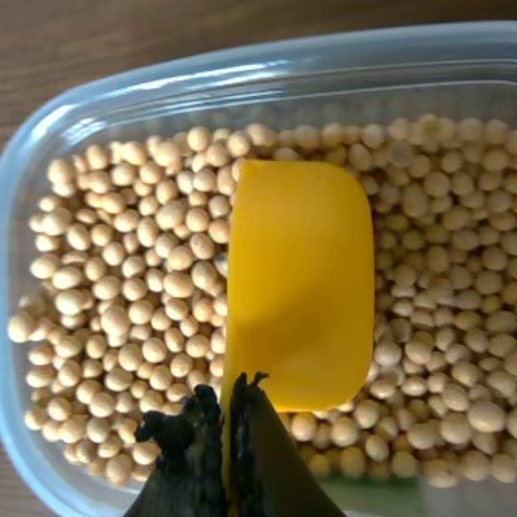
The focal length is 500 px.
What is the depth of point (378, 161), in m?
0.13
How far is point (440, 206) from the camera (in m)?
0.13
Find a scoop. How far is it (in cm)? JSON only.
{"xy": [301, 293], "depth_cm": 11.0}
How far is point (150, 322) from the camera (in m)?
0.14
